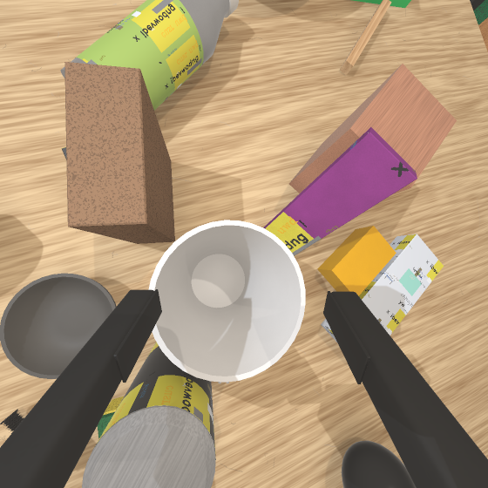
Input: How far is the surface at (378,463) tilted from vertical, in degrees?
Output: 15 degrees.
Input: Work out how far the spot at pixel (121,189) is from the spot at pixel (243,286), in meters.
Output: 0.154m.
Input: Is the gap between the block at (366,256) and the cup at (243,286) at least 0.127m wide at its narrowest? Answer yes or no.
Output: No.
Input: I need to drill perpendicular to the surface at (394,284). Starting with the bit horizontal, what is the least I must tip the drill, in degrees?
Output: 90 degrees.
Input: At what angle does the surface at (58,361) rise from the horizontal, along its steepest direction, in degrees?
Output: 53 degrees.
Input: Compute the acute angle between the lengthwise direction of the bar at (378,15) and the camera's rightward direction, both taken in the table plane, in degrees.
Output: 59 degrees.
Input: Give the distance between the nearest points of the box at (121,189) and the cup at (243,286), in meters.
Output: 0.017m.
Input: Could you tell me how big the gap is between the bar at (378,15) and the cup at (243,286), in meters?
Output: 0.279m.
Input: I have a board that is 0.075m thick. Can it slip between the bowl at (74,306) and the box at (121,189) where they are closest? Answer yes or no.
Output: No.
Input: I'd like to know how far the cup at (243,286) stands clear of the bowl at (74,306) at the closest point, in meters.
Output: 0.059m.
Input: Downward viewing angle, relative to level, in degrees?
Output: 78 degrees.
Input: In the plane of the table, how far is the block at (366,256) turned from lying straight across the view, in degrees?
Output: 43 degrees.
